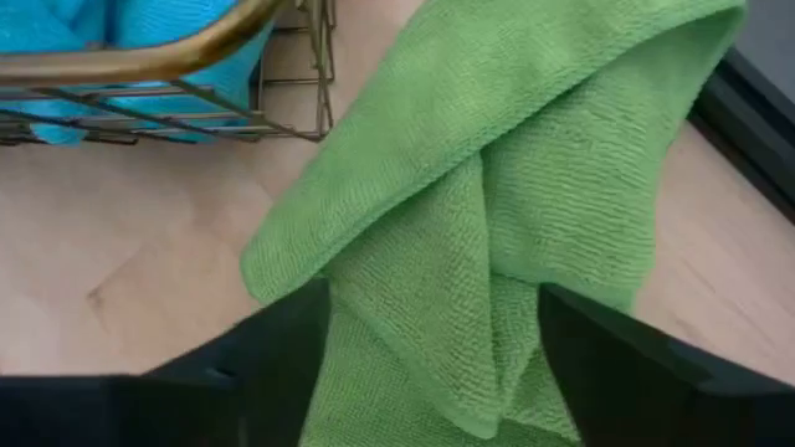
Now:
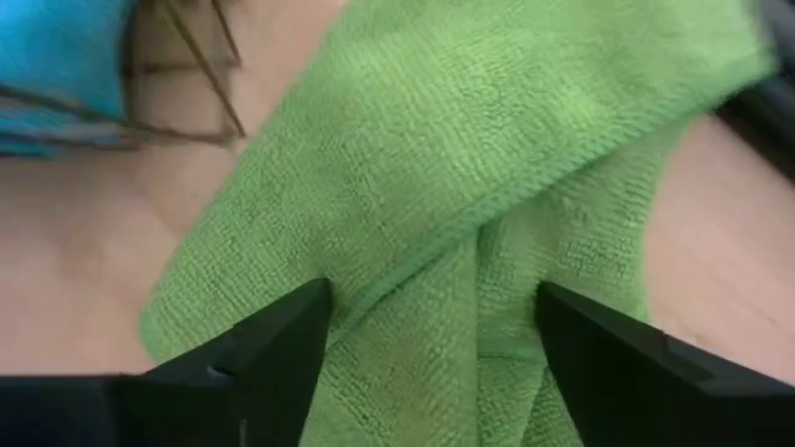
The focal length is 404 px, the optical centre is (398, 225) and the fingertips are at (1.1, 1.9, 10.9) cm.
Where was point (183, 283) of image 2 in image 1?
[270, 229]
